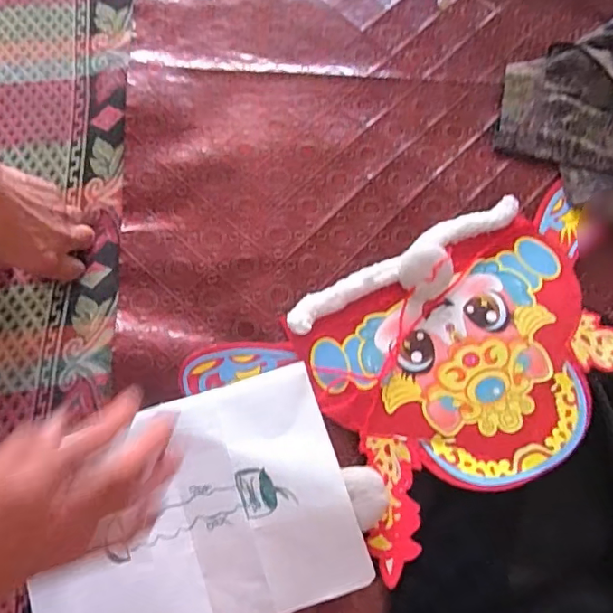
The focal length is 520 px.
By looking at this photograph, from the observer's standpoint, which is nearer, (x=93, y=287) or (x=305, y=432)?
(x=305, y=432)

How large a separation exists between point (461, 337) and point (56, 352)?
0.357 metres

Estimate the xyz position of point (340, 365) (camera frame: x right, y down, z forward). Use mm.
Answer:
(30, 52, 455)

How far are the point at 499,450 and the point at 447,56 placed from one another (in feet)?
1.354

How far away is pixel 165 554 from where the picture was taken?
1.365 ft

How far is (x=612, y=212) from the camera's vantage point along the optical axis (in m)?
0.516

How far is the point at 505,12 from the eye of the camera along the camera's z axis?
0.580 m

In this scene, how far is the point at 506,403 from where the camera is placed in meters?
0.440

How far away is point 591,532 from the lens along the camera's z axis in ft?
1.377

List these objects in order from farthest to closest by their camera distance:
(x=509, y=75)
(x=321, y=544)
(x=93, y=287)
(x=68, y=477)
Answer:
(x=509, y=75)
(x=93, y=287)
(x=321, y=544)
(x=68, y=477)

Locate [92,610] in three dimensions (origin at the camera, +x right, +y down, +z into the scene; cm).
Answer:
(-16.5, 23.4, 40.1)

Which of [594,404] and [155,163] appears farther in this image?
[155,163]

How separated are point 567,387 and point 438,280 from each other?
0.140 metres

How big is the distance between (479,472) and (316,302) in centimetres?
19.4

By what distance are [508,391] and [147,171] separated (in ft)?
1.274

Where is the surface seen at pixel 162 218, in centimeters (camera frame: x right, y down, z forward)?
(-13.7, -8.4, 49.6)

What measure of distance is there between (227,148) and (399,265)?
20.6cm

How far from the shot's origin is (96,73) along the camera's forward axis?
0.533m

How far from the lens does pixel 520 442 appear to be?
42.9 centimetres

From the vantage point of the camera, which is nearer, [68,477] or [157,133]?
[68,477]

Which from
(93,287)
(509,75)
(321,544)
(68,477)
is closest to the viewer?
(68,477)

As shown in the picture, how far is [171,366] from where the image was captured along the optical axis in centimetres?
45.2

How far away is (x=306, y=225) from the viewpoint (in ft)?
1.634
